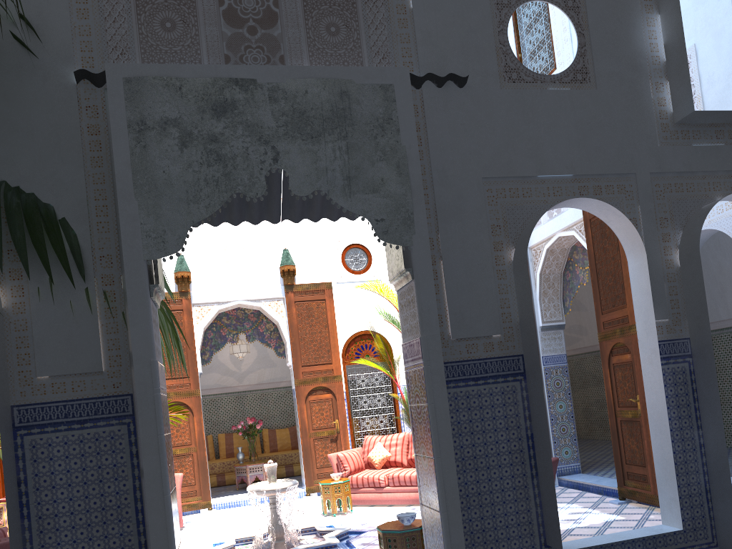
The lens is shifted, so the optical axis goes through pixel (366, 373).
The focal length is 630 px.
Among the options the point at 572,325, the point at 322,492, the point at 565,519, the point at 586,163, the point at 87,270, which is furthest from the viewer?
the point at 572,325

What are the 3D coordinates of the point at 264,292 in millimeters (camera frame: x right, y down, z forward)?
(-1199, -956, 7421)

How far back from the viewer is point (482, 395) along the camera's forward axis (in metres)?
3.01

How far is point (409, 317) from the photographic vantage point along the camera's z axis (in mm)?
2808

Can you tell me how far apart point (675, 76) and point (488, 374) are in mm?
1924

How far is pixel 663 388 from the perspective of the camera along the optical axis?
3075 millimetres

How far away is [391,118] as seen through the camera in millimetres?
2702

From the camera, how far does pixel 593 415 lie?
9.48 metres

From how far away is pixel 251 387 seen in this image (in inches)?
378

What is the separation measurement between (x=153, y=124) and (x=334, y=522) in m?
3.99

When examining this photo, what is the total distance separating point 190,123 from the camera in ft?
8.23

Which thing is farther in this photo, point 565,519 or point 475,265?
point 565,519

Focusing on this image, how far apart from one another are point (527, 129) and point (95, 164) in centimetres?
206

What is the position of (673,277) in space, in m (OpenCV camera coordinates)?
(1.62, -0.51, 3.30)

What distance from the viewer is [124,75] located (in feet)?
8.09

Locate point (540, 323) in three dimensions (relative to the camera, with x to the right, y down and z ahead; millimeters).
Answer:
(1739, -497, 6231)

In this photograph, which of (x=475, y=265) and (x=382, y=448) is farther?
(x=382, y=448)

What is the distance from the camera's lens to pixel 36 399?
8.45ft

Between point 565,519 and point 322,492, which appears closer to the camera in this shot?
point 565,519

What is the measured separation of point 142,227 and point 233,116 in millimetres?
590

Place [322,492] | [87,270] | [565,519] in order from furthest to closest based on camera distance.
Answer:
[322,492] → [565,519] → [87,270]

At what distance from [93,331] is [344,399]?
4.96 m

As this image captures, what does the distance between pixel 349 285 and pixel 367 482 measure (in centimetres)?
260
